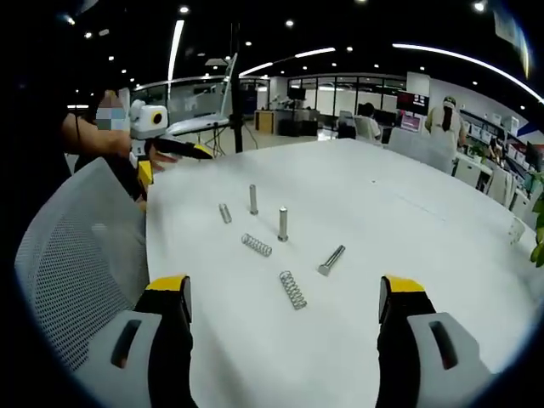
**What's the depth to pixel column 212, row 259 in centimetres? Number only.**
24.5

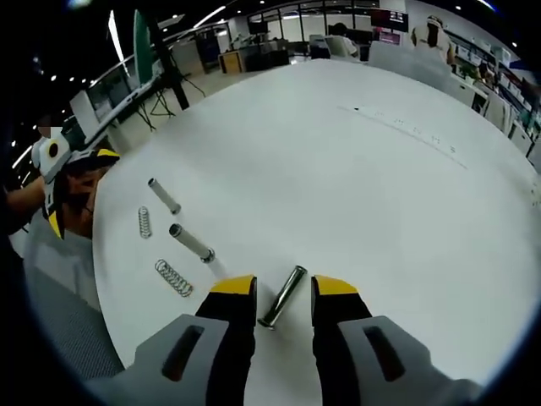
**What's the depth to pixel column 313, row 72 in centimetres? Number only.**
56.0

